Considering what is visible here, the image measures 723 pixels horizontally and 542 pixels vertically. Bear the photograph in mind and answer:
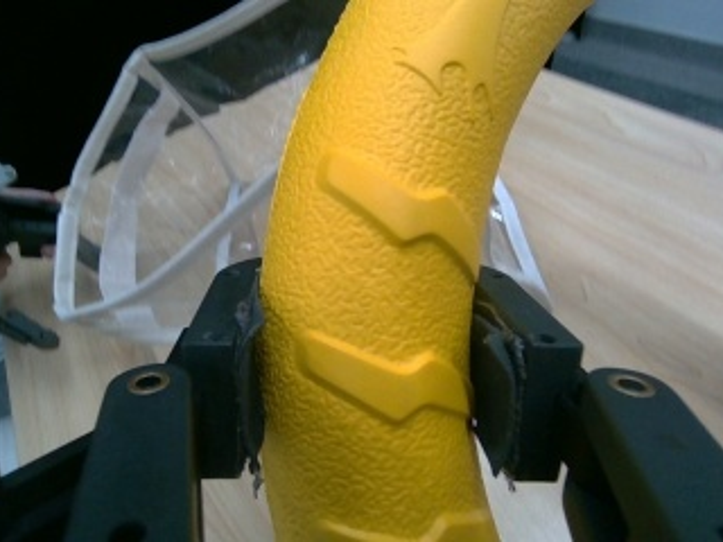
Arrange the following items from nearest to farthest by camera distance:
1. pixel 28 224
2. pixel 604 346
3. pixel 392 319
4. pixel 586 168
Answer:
pixel 392 319 → pixel 604 346 → pixel 28 224 → pixel 586 168

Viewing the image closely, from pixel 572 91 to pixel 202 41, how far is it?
1.187 ft

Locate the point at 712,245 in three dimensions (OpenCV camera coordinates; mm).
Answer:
(237, -18, 354)

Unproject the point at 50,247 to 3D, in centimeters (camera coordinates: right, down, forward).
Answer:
(-24.9, -1.9, 37.2)

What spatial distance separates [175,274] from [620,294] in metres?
0.282

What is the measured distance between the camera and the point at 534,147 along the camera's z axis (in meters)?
0.454

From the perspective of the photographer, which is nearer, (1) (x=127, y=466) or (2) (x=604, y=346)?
(1) (x=127, y=466)

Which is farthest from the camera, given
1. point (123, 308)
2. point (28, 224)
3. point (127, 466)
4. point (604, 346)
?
point (28, 224)

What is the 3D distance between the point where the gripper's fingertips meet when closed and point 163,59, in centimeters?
28.6

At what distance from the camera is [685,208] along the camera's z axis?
1.246 feet

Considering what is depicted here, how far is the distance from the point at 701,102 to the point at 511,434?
1736mm

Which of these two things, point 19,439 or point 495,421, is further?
point 19,439

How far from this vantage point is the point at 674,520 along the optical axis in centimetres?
5.1

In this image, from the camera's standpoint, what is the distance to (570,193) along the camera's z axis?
1.347 ft

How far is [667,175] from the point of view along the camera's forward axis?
0.406 m

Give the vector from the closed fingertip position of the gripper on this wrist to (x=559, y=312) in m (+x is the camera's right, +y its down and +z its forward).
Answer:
(0.131, 0.021, 0.225)

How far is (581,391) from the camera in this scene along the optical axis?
7.4 cm

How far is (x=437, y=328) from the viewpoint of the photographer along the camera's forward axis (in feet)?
0.262

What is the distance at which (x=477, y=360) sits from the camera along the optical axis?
8.5 centimetres

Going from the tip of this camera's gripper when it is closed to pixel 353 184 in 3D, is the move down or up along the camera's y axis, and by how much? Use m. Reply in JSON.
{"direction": "up", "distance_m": 0.020}

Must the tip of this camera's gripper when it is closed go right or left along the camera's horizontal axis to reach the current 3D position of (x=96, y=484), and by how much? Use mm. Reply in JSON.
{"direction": "left", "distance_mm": 27}

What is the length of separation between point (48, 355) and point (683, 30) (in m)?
1.868

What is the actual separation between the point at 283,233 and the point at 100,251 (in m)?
0.281

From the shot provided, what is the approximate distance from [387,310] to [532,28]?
0.166ft

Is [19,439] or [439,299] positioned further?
[19,439]

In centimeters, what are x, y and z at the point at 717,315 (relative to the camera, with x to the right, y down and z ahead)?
(21.6, 2.7, 31.8)

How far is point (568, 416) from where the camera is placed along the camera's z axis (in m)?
0.076
